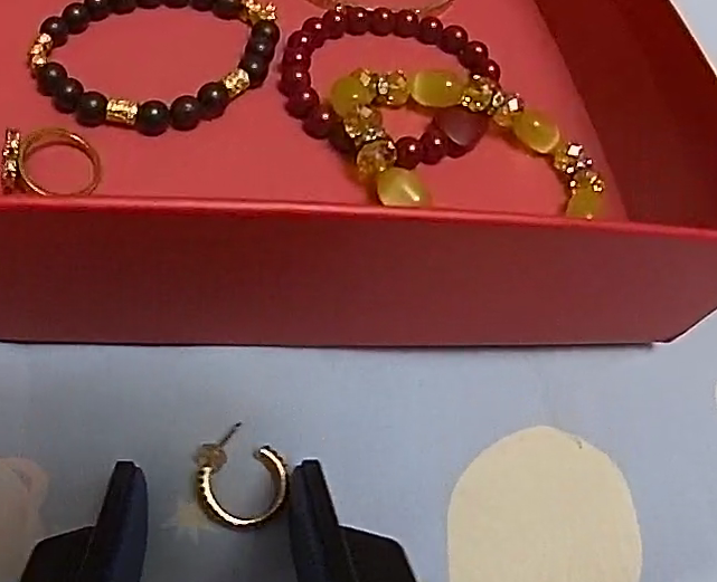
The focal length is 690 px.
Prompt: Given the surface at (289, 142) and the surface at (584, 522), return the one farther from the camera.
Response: The surface at (289, 142).

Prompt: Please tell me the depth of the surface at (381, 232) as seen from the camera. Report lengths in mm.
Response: Around 105 millimetres.

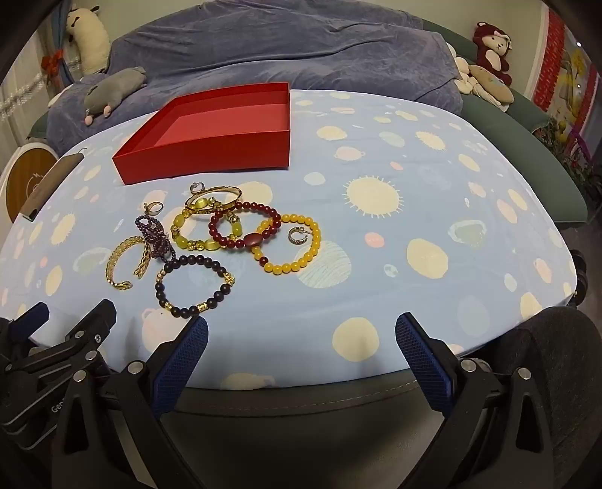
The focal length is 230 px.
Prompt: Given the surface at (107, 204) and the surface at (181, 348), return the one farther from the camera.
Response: The surface at (107, 204).

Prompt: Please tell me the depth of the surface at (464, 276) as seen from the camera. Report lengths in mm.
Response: Around 190 millimetres.

